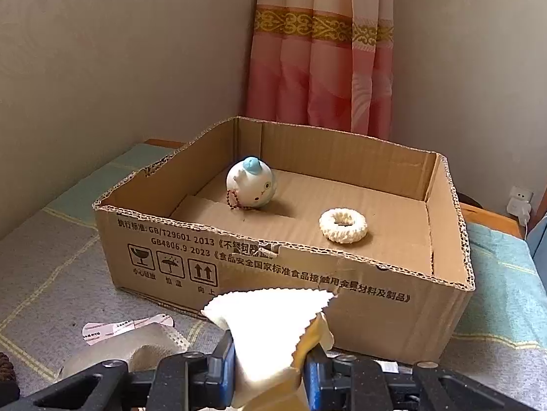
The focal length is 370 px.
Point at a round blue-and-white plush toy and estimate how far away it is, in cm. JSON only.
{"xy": [251, 182], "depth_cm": 32.7}
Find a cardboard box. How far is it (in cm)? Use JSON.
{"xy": [174, 244], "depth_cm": 23.0}
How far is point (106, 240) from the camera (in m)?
0.25
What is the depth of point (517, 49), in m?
0.83
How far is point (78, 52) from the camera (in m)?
0.36
